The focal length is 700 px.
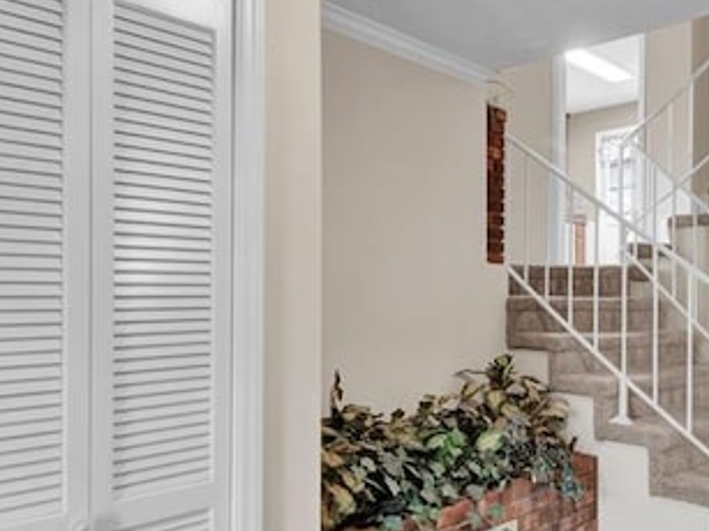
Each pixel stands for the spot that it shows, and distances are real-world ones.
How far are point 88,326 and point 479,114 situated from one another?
2408 mm

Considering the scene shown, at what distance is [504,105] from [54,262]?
3369mm

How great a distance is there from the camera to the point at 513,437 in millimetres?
2693

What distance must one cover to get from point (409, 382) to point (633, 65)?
4.27 meters

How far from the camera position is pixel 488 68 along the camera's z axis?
3.40 metres

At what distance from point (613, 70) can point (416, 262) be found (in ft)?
12.7

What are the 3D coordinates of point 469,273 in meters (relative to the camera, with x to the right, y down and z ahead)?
(0.57, 0.04, 3.36)

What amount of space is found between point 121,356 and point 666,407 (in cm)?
251

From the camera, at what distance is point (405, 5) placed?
2722 millimetres

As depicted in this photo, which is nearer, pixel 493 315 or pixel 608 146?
pixel 493 315

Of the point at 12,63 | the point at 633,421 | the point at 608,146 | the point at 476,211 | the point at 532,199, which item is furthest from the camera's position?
the point at 608,146

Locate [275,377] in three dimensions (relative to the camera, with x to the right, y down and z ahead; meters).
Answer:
(-0.18, 0.28, 1.77)

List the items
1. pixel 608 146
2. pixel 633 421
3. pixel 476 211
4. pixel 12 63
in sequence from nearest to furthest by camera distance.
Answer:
pixel 12 63 < pixel 633 421 < pixel 476 211 < pixel 608 146

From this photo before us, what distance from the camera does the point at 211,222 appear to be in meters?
1.68

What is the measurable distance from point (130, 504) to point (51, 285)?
0.48m

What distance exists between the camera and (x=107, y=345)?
5.02 ft

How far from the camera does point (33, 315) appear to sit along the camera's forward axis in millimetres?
1464

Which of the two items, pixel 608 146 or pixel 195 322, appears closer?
pixel 195 322

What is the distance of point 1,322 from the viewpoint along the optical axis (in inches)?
56.5

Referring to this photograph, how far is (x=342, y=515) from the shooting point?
2113 mm

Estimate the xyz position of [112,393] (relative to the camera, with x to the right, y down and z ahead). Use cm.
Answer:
(-48, 27, 153)

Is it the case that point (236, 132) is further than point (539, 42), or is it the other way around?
point (539, 42)

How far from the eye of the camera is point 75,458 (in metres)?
1.49
